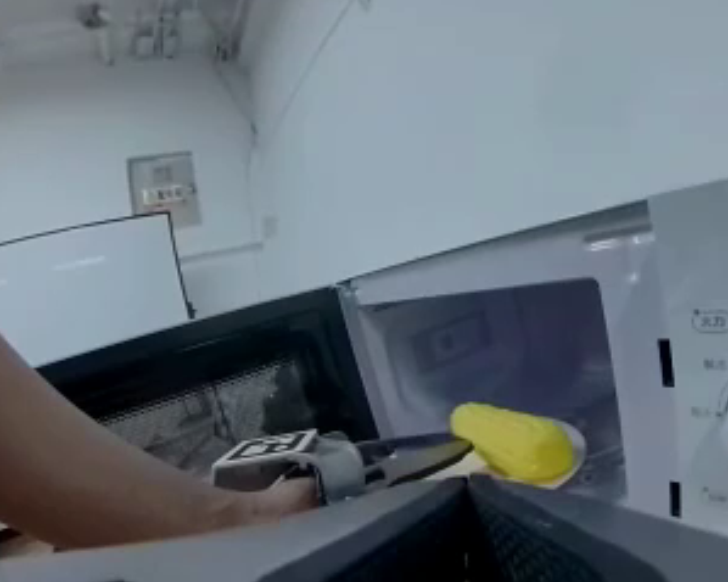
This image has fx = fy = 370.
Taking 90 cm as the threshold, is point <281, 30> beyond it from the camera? Yes.
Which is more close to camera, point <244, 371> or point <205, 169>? Point <244, 371>.
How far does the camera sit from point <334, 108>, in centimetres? 144.6 cm.
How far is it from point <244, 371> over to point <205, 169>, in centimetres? 244.5 cm.
